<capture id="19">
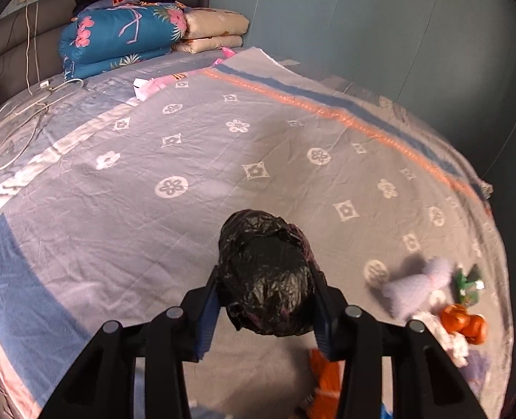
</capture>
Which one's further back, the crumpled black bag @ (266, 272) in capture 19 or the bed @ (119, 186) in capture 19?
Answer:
the bed
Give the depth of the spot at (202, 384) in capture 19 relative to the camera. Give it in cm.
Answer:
roughly 14.6 centimeters
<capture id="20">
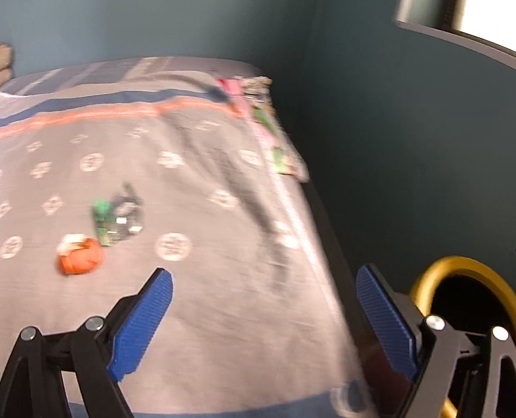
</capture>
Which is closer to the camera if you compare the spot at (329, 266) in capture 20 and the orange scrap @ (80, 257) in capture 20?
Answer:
the orange scrap @ (80, 257) in capture 20
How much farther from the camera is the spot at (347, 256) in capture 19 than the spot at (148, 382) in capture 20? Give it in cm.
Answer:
7.3 centimeters
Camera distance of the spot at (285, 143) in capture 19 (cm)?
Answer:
roughly 40.3 centimeters
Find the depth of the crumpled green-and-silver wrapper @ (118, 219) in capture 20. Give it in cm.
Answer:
roughly 31.9 centimeters
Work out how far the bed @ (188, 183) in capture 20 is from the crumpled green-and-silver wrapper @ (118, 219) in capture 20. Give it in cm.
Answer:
roughly 14.2 centimeters
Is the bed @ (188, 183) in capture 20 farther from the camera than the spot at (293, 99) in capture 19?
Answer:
no
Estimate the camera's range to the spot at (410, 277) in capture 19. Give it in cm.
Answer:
roughly 23.0 centimeters
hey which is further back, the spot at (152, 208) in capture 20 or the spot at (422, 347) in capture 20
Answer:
the spot at (152, 208) in capture 20
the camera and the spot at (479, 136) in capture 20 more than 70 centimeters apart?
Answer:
no
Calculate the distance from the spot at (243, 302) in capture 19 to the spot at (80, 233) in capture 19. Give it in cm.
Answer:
roughly 26.3 centimeters
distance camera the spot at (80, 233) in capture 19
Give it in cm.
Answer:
roughly 21.8 centimeters
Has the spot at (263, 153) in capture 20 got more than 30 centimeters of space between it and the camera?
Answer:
yes
